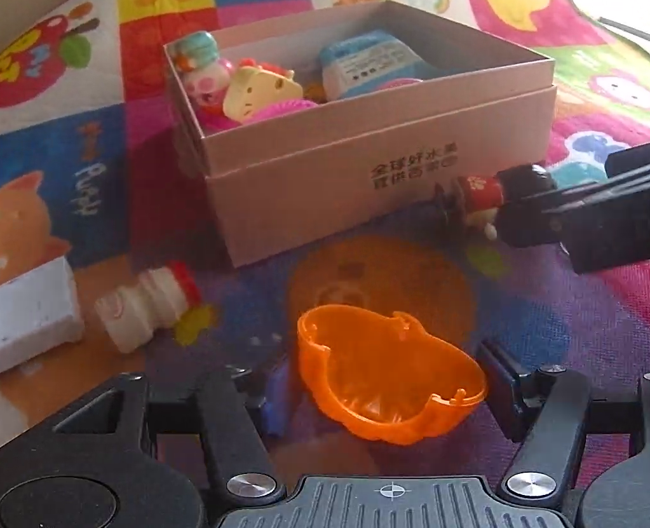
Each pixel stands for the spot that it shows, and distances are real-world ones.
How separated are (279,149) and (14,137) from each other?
0.966 ft

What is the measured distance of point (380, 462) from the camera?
0.15 metres

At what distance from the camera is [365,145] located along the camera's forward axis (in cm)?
21.1

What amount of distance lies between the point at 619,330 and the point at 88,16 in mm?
507

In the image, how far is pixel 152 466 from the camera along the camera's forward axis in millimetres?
67

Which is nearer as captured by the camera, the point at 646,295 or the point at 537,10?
the point at 646,295

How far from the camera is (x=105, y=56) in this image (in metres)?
0.38

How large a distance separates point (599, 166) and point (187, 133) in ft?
0.81

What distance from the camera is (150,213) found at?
0.898 feet

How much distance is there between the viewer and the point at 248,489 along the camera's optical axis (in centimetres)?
6.5

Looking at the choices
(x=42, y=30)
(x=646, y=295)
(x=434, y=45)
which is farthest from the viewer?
(x=42, y=30)

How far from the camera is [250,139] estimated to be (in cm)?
19.0

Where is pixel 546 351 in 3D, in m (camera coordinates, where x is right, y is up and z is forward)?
(0.087, -0.036, 0.173)

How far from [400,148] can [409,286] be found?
66mm

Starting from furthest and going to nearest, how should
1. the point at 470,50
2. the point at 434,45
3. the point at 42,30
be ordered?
the point at 42,30
the point at 434,45
the point at 470,50

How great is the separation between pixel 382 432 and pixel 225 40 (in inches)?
12.43

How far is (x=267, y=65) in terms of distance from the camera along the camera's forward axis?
11.94 inches

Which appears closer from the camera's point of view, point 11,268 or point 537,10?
point 11,268

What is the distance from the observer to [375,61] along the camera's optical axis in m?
0.30

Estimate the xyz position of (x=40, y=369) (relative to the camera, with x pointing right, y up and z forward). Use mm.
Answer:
(-135, -51, 191)

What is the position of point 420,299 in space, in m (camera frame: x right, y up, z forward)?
(0.041, -0.016, 0.203)

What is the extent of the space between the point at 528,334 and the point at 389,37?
0.25 metres

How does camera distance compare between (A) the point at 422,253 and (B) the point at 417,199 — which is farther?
(B) the point at 417,199
